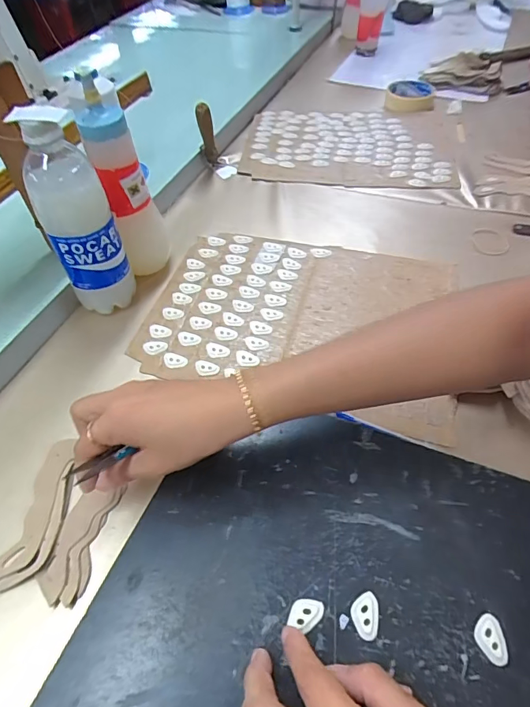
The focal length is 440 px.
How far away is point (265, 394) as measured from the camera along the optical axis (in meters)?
0.292

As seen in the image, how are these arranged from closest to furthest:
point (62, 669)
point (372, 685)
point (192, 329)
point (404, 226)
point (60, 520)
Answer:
point (372, 685)
point (62, 669)
point (60, 520)
point (192, 329)
point (404, 226)

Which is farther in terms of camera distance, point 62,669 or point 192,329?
point 192,329

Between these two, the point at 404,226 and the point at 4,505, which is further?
the point at 404,226

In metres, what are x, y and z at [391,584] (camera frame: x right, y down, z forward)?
(0.084, 0.154, 0.294)

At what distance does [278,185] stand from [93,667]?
0.592 meters

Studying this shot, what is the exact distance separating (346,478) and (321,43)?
3.423ft

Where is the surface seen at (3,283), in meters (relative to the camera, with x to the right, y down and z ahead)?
(-0.290, -0.077, 0.492)

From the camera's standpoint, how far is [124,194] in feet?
1.485

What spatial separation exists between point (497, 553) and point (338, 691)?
149mm

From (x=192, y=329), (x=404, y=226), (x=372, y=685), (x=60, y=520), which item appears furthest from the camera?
(x=404, y=226)

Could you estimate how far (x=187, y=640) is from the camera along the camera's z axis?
279 millimetres

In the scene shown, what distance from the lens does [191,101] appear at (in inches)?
50.79

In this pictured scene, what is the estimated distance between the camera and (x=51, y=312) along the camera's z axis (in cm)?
46.7

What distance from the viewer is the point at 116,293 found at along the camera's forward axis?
1.580ft

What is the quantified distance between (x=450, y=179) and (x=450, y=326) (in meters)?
0.428

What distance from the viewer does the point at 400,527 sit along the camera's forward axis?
0.317 m

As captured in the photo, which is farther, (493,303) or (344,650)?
(493,303)

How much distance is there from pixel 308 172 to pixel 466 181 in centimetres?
22.6

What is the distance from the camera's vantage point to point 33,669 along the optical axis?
29.3cm

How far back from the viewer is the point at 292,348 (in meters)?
0.449

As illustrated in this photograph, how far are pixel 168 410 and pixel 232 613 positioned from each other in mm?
138

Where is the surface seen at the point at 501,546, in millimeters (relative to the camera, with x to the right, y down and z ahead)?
(164, 133, 307)
